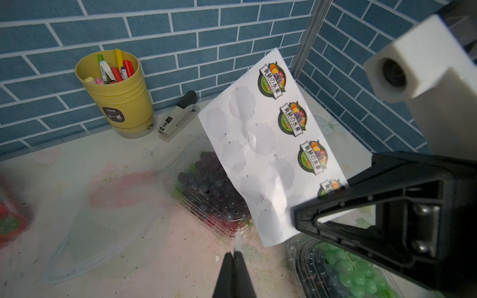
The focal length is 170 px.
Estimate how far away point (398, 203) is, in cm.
10.1
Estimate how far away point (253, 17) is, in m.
0.466
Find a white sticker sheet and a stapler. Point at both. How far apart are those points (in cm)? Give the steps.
White sticker sheet: pixel (268, 154), depth ~ 13.6 cm
Stapler: pixel (178, 116), depth ~ 44.4 cm
Gap across the image ~ 20.2 cm
Depth gap = 44.4 - 13.6 = 30.8 cm
Total distance = sqrt(gap across the image**2 + depth gap**2) = sqrt(20.2**2 + 30.8**2) = 36.8 cm
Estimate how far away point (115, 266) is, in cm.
29.8
